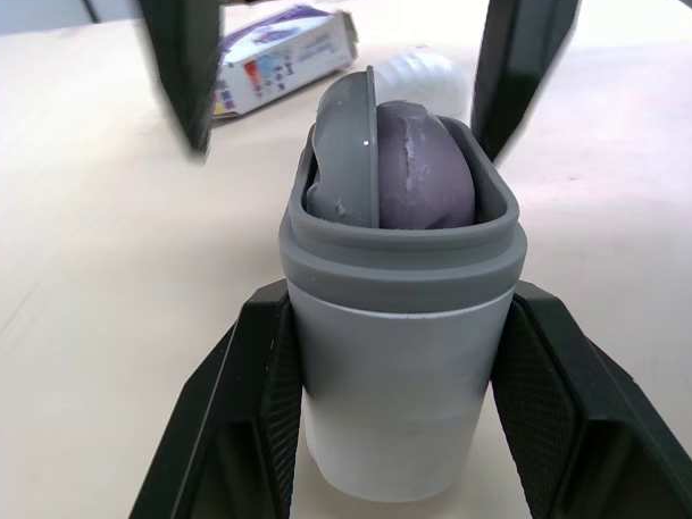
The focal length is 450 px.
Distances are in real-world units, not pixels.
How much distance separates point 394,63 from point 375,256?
0.208 meters

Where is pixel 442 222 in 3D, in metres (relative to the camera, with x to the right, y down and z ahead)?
(0.016, -0.006, 0.073)

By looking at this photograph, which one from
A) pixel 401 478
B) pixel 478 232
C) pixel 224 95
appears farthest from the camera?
pixel 224 95

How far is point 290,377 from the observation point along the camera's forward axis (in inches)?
3.00

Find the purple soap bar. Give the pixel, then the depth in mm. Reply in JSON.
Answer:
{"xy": [426, 162], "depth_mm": 73}

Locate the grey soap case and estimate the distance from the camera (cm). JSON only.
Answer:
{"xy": [398, 368], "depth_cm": 7.2}

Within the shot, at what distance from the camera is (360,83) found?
0.077 m

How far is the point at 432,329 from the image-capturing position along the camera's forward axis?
6.8 centimetres

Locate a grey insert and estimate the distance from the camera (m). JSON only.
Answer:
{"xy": [347, 133], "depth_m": 0.073}

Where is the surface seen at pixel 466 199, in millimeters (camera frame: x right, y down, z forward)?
(20, -10, 75)

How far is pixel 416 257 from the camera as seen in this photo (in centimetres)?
6.4

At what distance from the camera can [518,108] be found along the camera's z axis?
81 mm

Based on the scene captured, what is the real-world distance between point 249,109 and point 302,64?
0.163ft

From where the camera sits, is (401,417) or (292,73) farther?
(292,73)

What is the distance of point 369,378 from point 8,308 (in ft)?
0.662

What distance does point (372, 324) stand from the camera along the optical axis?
6.8 cm

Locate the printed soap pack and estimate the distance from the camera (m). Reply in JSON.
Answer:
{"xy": [285, 55], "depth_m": 0.300}

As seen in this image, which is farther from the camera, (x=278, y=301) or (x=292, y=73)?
(x=292, y=73)

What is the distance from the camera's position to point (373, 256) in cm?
6.5

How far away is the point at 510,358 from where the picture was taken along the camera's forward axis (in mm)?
79
